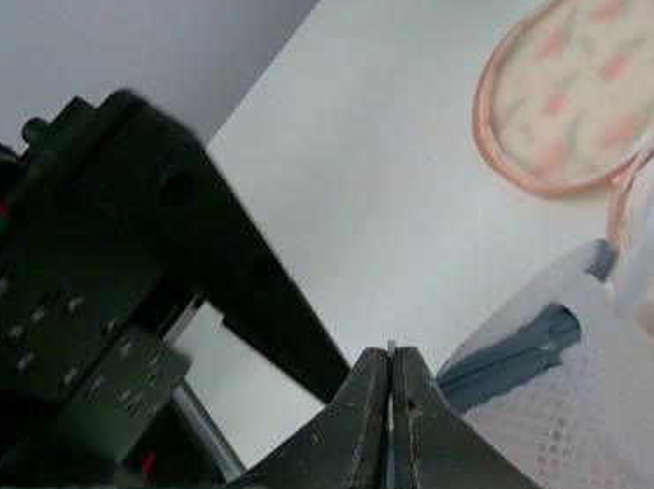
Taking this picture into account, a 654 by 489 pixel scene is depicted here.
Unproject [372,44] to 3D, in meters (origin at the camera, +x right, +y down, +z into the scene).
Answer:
(0.043, -0.184, 0.640)

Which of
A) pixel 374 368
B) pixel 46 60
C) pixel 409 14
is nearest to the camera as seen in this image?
pixel 374 368

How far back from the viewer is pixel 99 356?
0.167 meters

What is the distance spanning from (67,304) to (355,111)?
1.581ft

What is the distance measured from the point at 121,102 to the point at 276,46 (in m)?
0.720

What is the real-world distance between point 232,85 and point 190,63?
54mm

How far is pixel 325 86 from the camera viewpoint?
25.80 inches

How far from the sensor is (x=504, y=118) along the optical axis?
0.483m

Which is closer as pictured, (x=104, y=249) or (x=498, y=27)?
(x=104, y=249)

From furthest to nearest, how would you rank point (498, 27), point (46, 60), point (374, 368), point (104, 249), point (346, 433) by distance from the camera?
point (46, 60) → point (498, 27) → point (104, 249) → point (374, 368) → point (346, 433)

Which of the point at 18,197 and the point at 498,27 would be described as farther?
the point at 498,27

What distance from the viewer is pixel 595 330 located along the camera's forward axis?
0.166 m

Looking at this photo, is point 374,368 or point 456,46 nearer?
point 374,368

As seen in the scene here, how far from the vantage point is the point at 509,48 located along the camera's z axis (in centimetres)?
51.2

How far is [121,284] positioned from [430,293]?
313 millimetres

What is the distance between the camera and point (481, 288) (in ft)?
1.396

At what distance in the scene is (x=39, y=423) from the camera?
0.164m

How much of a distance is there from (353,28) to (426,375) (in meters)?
0.601

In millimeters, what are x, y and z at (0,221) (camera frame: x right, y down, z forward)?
(-58, -4, 130)

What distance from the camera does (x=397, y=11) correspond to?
0.641m

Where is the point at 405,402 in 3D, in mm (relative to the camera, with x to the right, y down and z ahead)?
(13, 25, 107)

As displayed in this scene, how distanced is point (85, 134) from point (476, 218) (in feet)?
1.159

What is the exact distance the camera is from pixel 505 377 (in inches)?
6.34
